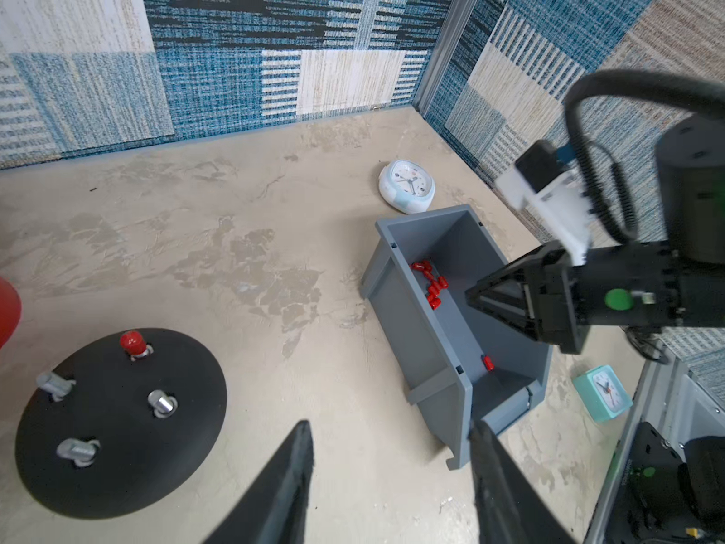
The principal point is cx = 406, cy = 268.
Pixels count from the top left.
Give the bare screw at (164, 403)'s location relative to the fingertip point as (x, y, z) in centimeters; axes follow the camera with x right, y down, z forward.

[-14.3, 3.1, 9.5]

